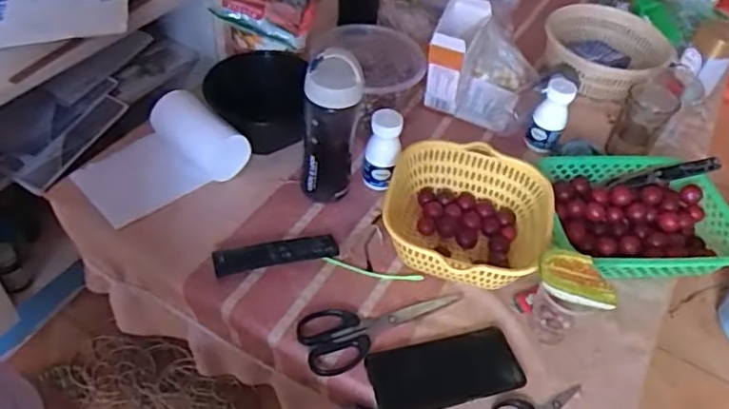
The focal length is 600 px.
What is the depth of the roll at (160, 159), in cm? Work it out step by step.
Opposite edges: (103, 216), (220, 117)
True size parallel to the image plane: about 20.0 cm
Size in the image = sqrt((220 - 103)^2 + (216 - 117)^2) = 153 px
Depth = focal length * true size / size in the image = 600 * 20.0 / 153 = 78.4 cm
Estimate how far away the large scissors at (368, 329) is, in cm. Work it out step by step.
Opposite edges: (307, 357), (461, 296)
True size parallel to the image plane: about 18.7 cm
Size in the image = sqrt((461 - 307)^2 + (357 - 296)^2) = 166 px
Depth = focal length * true size / size in the image = 600 * 18.7 / 166 = 67.6 cm
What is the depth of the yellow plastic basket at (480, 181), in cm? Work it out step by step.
Opposite edges: (381, 213), (554, 213)
True size parallel to the image plane: about 21.7 cm
Size in the image = 554 - 381 = 173 px
Depth = focal length * true size / size in the image = 600 * 21.7 / 173 = 75.3 cm
